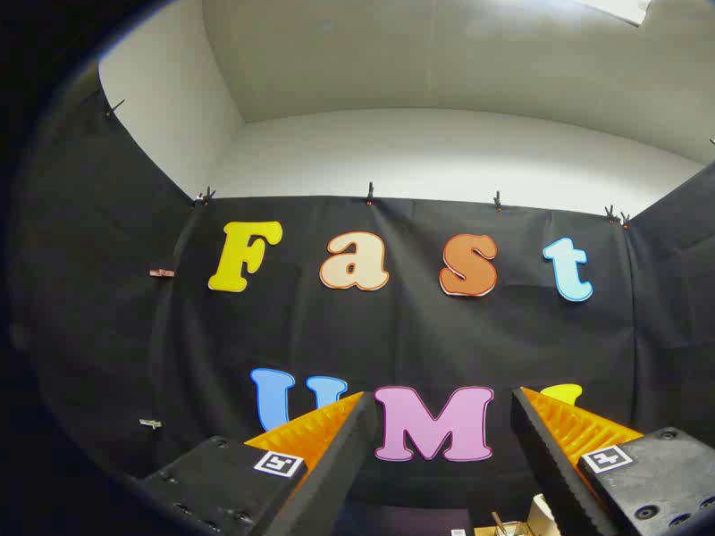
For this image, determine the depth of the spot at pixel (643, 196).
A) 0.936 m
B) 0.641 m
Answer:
A
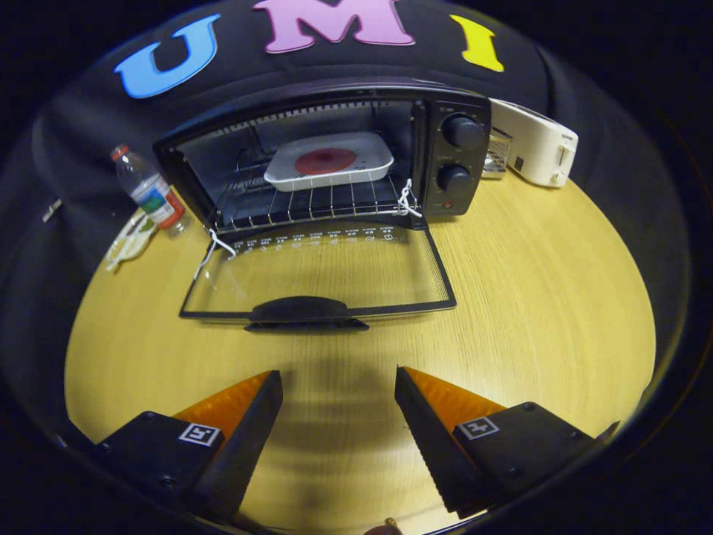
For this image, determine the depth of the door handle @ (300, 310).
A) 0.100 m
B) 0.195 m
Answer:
B
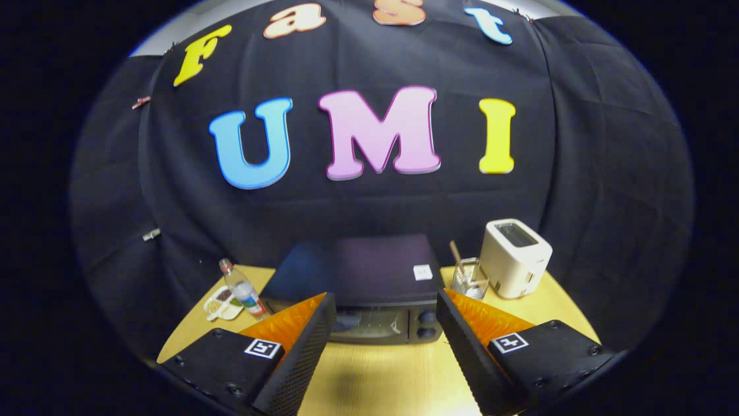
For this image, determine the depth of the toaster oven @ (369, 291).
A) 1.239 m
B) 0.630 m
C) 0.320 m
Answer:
C
